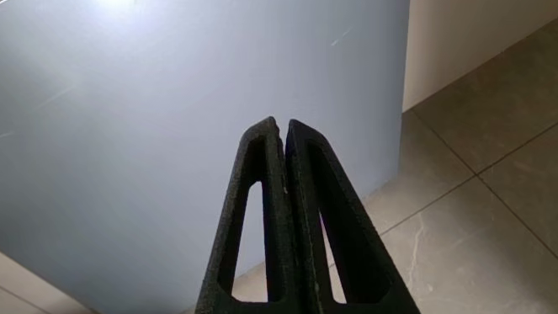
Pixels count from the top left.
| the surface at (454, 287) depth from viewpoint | 41 inches. |
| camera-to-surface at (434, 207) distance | 44 inches. |
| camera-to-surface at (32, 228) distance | 25 inches. |
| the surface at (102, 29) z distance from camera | 19 inches. |
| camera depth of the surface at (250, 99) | 27 inches. |
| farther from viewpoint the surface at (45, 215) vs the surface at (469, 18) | The surface at (469, 18). |
